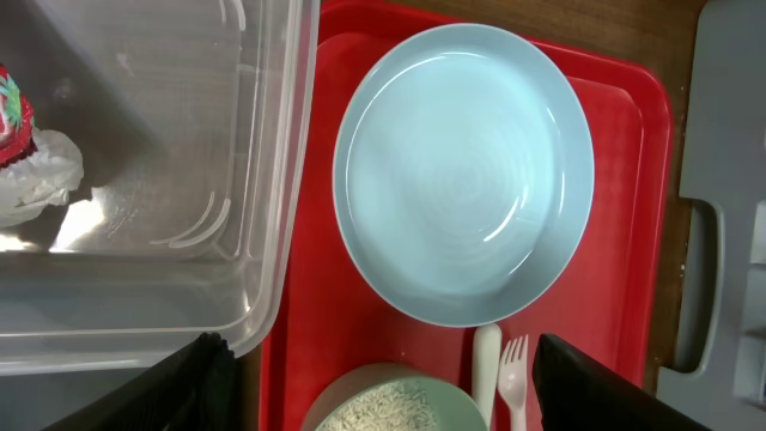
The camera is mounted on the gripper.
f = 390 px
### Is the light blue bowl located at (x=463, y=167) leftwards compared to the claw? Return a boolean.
false

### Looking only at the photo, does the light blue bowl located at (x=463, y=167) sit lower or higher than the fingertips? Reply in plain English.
In the photo, the light blue bowl located at (x=463, y=167) appears higher than the fingertips.

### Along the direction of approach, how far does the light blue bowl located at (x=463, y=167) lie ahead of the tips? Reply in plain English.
The forward offset of the light blue bowl located at (x=463, y=167) from the gripper's fingertips along the tool axis is 0.173 m.

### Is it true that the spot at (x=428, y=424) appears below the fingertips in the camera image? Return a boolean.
True.

